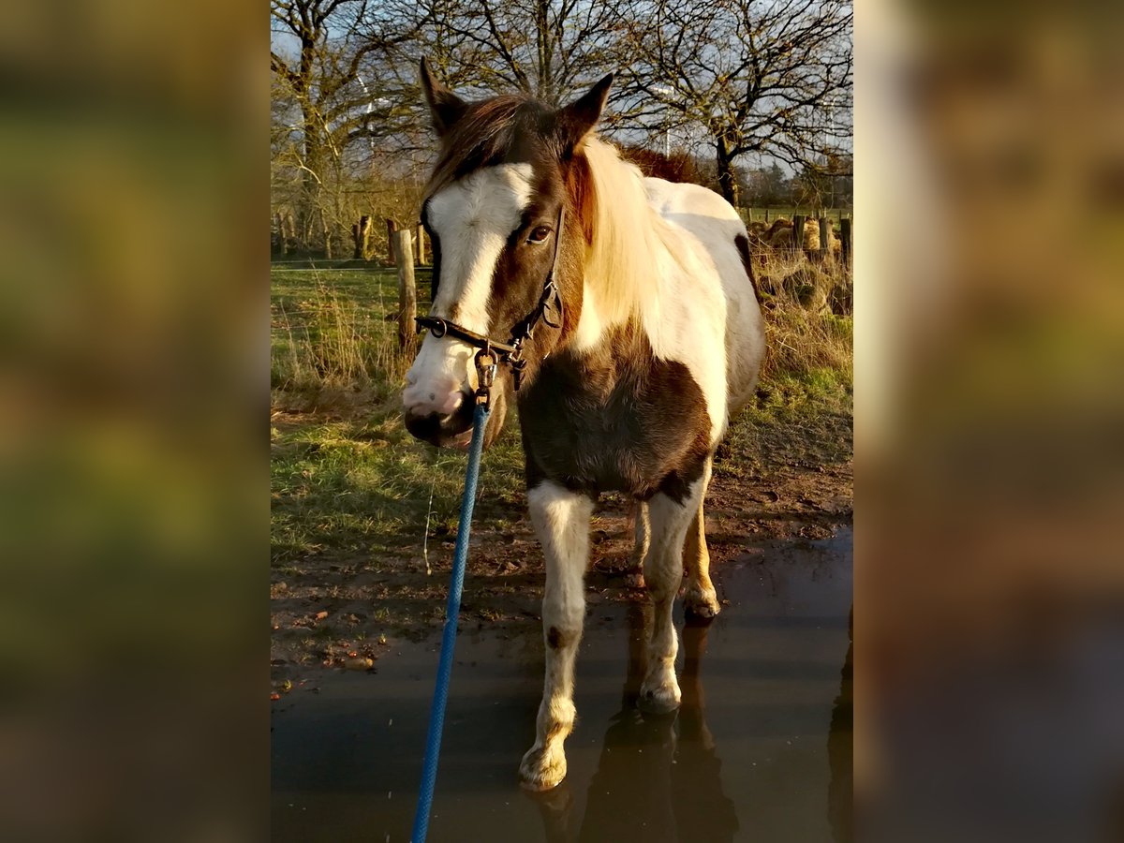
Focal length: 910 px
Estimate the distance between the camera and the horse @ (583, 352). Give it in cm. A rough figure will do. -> 226cm
